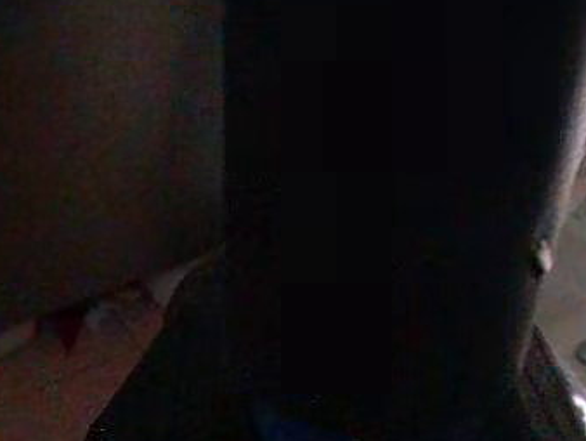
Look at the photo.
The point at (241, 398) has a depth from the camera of 0.064 m.
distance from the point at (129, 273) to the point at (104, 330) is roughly 0.107 m
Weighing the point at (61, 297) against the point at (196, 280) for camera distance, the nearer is the point at (196, 280).
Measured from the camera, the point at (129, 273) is 1.031 m away.
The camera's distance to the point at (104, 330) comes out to 1.064 m.
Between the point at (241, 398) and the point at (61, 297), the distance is 0.948 m.
